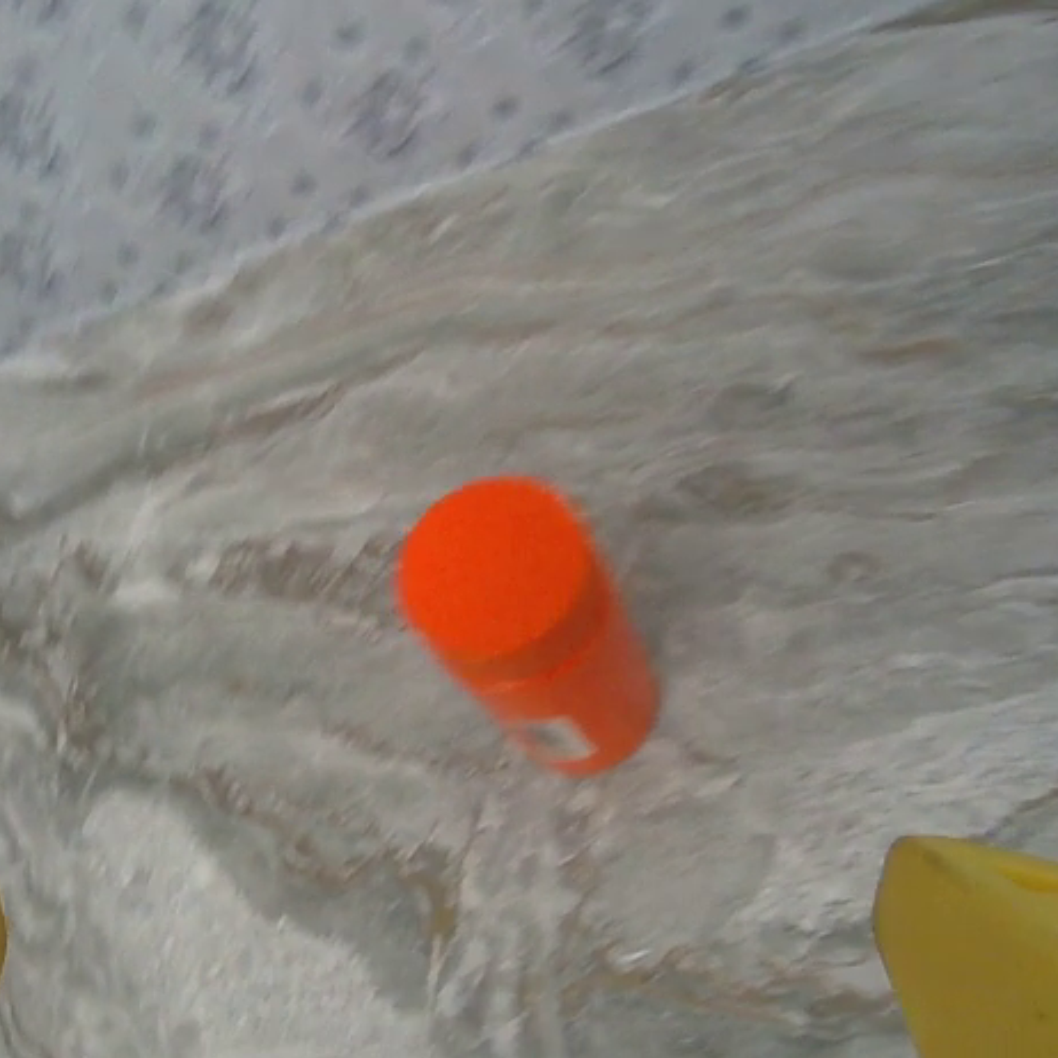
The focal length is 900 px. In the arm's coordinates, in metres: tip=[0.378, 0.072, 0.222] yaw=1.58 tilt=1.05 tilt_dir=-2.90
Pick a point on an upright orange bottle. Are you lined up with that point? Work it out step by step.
Upright orange bottle: at (523, 619)
Going straight down, the gripper lands at: (703, 1027)
Offset right in the image ≈ -0.014 m
Offset up in the image ≈ 0.080 m
Image right, in the arm's axes = (cos(yaw), sin(yaw)) = (cos(1.58), sin(1.58)) = (-0.009, 1.000)
Image up, in the arm's axes = (-sin(yaw), cos(yaw)) = (-1.000, -0.009)
Move = offset right × image right + offset up × image up = -0.014 × (-0.009, 1.000) + 0.080 × (-1.000, -0.009) = (-0.080, -0.015) m
Goal = tip + move = (0.378, 0.072) + (-0.080, -0.015) = (0.298, 0.057) m
Distance to move = √((-0.080)² + (-0.015)²) = 0.081 m
Lined up (within 0.02 m)? 0.081 ≥ 0.02, so no
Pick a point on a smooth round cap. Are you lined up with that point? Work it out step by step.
Smooth round cap: at (491, 569)
Going straight down, the gripper lands at: (703, 1027)
Offset right in the image ≈ -0.021 m
Offset up in the image ≈ 0.094 m
Image right, in the arm's axes = (cos(yaw), sin(yaw)) = (cos(1.58), sin(1.58)) = (-0.009, 1.000)
Image up, in the arm's axes = (-sin(yaw), cos(yaw)) = (-1.000, -0.009)
Move = offset right × image right + offset up × image up = -0.021 × (-0.009, 1.000) + 0.094 × (-1.000, -0.009) = (-0.094, -0.022) m
Goal = tip + move = (0.378, 0.072) + (-0.094, -0.022) = (0.284, 0.050) m
Distance to move = √((-0.094)² + (-0.022)²) = 0.097 m
Lined up (within 0.02 m)? 0.097 ≥ 0.02, so no
